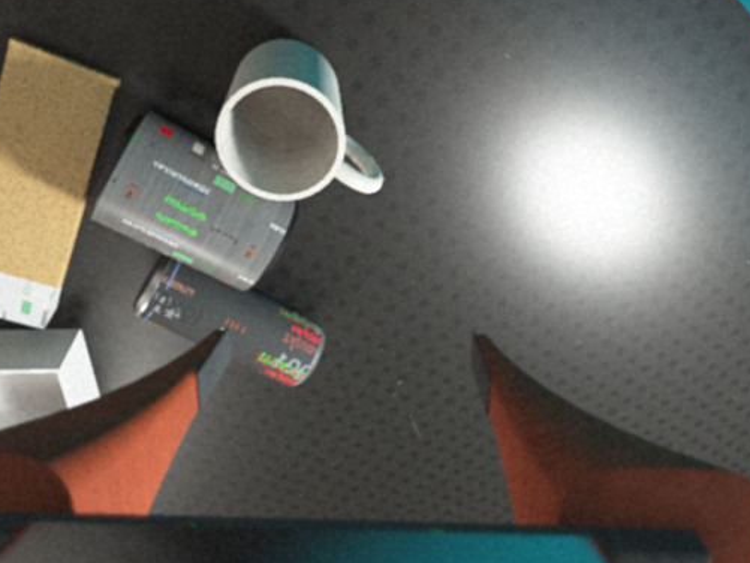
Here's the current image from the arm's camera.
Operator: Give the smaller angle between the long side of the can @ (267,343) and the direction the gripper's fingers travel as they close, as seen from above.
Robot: 37 deg
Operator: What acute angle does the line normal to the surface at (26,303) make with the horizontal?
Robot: 90 deg
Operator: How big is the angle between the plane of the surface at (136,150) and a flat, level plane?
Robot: 46 deg
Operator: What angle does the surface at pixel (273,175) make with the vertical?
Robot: 0 deg
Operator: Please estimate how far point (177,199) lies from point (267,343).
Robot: 13 centimetres
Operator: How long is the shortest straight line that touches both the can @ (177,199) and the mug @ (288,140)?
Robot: 1 centimetre
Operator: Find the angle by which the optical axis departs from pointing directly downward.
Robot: 35 deg
